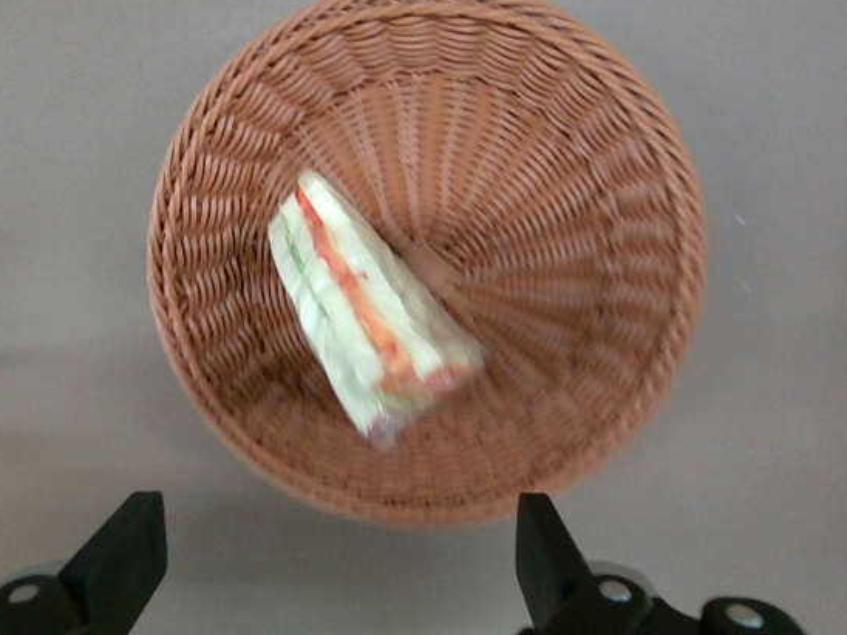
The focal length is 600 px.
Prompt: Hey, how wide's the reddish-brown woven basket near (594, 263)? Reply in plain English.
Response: The estimated width of the reddish-brown woven basket near (594, 263) is 288 millimetres.

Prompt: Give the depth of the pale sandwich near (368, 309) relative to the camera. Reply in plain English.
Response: From where the picture was taken, the pale sandwich near (368, 309) is about 270 millimetres away.

